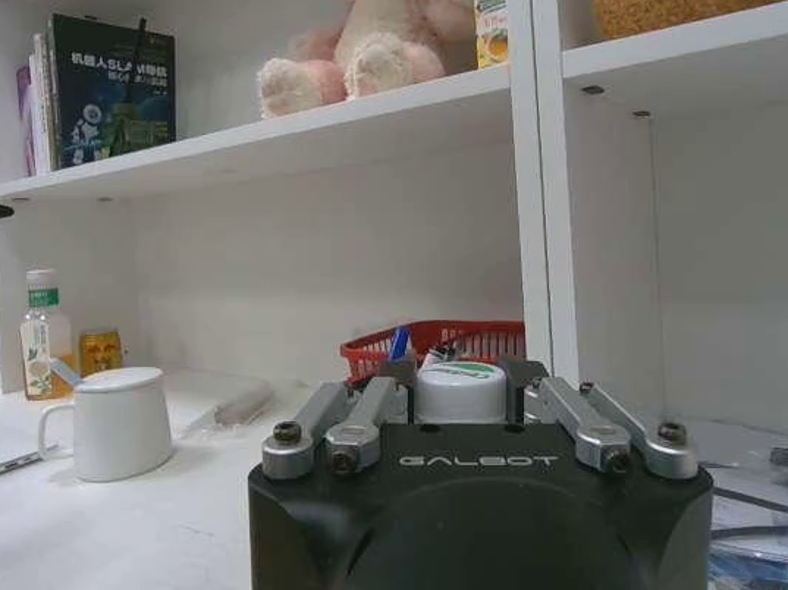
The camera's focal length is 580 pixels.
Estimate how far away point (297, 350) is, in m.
0.89
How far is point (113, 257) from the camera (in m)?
1.11
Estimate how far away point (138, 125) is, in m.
0.90
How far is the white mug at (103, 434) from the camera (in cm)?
57.5
